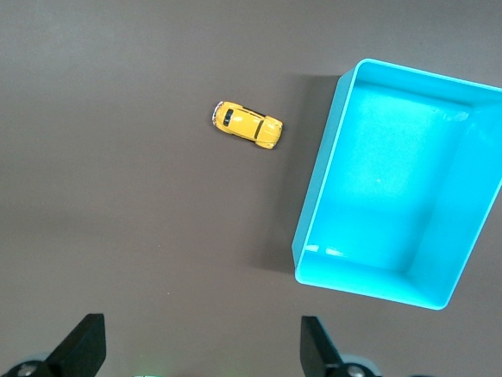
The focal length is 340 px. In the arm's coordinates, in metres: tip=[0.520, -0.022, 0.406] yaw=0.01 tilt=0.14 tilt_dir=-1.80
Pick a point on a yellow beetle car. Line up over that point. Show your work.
Yellow beetle car: pixel (235, 119)
Spot straight below the gripper: (226, 177)
Gap right in the image ≈ 0.014 m
Gap up in the image ≈ 0.094 m
Image right, in the arm's axes = (cos(yaw), sin(yaw)) = (cos(0.01), sin(0.01)) = (1.000, 0.010)
Image up, in the arm's axes = (-sin(yaw), cos(yaw)) = (-0.010, 1.000)
Move = gap right × image right + gap up × image up = 0.014 × (1.000, 0.010) + 0.094 × (-0.010, 1.000) = (0.013, 0.094) m
Target = tip + move = (0.520, -0.022) + (0.013, 0.094) = (0.533, 0.072) m
Length of the move = √(0.013² + 0.094²) = 0.095 m
Lined up before the move (within 0.02 m)? 0.095 ≥ 0.02, so no
